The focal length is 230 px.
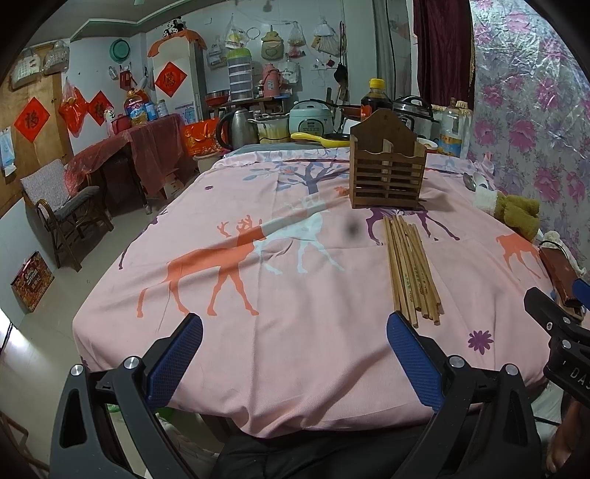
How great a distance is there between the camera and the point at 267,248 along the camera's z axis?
13.57 inches

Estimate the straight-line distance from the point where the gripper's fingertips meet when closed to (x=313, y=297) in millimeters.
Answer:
140

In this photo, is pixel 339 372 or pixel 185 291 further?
pixel 185 291

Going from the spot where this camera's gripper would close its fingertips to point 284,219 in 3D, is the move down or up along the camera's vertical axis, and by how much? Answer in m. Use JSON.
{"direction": "up", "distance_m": 0.089}

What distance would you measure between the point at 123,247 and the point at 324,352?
67.53 inches

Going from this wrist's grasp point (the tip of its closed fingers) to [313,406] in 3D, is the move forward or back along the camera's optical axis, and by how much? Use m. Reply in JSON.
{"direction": "forward", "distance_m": 0.031}

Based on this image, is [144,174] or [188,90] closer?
[144,174]

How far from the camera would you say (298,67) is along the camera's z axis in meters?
1.87

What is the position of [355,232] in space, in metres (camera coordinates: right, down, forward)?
(0.097, -0.030, 0.363)

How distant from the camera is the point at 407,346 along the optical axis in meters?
0.09

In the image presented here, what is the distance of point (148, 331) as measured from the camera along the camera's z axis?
225 millimetres

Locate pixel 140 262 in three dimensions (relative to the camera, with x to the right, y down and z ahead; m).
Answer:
(-0.270, 0.021, 0.326)

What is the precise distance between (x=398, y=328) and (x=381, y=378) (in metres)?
0.12

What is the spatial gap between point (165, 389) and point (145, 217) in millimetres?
2029

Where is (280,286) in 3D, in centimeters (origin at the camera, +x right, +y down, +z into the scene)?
(-2.0, 4.5, 28.6)

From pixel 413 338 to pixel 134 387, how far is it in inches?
4.29

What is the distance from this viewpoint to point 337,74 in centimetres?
186.7

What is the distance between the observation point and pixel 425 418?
141 mm

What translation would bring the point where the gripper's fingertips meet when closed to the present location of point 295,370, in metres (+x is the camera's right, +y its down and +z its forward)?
(-0.001, 0.079, 0.064)

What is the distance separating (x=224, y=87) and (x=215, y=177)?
223.4cm

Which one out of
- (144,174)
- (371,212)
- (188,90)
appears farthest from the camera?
(188,90)

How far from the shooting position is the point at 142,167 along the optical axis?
1.34 m

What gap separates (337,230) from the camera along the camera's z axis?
0.37 meters

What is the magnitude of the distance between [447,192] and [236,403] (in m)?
0.62

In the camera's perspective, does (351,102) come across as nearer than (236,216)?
No

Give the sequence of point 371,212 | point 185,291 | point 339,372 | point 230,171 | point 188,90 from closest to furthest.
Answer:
point 339,372
point 185,291
point 371,212
point 230,171
point 188,90

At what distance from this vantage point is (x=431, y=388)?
6.1 centimetres
